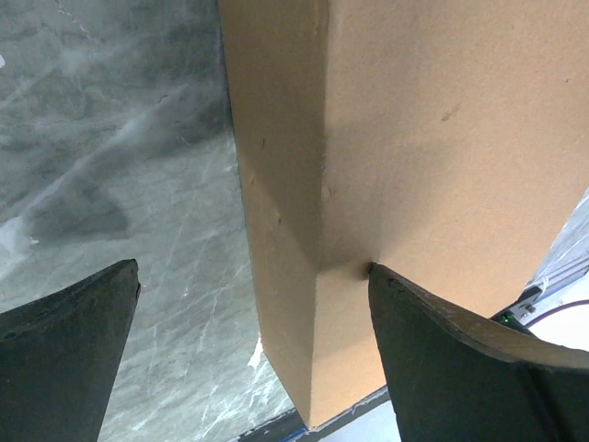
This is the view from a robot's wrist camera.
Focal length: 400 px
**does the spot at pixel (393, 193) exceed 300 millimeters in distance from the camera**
Nope

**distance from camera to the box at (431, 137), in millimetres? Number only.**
121

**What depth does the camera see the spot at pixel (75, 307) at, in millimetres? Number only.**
97

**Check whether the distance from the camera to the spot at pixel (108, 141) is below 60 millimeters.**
Nope

